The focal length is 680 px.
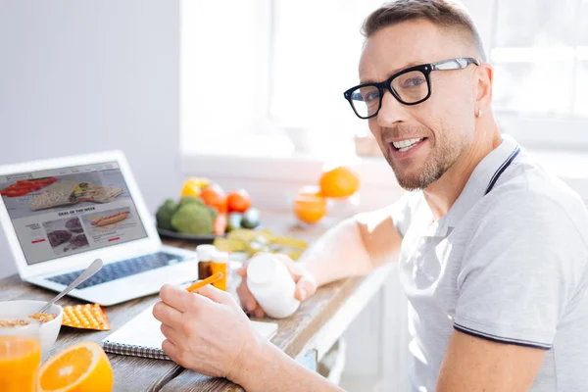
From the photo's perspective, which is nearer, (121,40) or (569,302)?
(569,302)

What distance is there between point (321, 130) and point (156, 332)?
1.53 meters

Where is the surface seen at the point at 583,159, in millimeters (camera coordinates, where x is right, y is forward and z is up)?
(945, 2217, 120)

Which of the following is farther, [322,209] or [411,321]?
[322,209]

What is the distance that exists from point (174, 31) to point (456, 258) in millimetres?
1533

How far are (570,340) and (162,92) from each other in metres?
1.69

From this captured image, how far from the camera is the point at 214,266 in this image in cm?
132

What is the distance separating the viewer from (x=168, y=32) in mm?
2322

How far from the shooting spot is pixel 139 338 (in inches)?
43.1

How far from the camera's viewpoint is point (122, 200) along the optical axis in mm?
1557

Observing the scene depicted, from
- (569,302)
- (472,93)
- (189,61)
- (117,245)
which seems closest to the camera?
(569,302)

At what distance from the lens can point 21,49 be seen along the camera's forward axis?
2500mm

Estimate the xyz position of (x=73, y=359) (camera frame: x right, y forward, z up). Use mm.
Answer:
(-287, 881, -212)

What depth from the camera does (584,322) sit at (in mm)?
1039

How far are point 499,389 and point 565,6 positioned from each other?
5.87 ft

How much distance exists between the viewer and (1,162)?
2578 millimetres

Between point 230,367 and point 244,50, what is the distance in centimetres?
191

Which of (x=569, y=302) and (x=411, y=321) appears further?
(x=411, y=321)

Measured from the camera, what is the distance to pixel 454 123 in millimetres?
1180

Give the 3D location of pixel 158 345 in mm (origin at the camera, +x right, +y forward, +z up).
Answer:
(-214, 1072, -236)

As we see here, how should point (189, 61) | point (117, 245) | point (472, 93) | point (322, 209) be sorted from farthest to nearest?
point (189, 61) → point (322, 209) → point (117, 245) → point (472, 93)

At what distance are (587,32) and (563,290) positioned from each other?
165cm

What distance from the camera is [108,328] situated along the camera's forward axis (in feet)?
3.79
